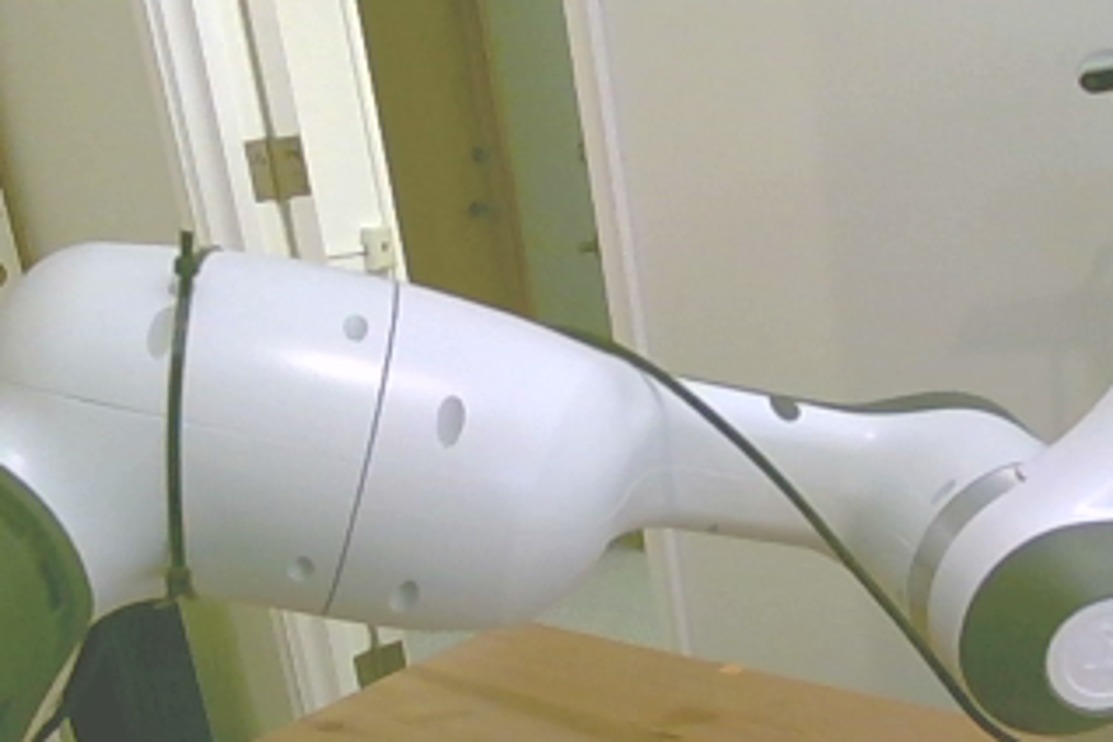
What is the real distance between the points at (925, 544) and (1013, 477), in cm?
4.1
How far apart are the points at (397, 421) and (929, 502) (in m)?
0.23
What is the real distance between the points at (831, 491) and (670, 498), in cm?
7.5
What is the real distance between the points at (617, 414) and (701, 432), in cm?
10.2
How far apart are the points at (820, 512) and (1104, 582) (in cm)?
13.9
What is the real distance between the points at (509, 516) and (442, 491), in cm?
2.1
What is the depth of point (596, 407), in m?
0.42
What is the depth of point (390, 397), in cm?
38.9
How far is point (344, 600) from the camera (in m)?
0.39
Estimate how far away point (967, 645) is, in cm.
48.0
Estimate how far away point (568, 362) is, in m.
0.42
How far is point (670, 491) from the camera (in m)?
0.53
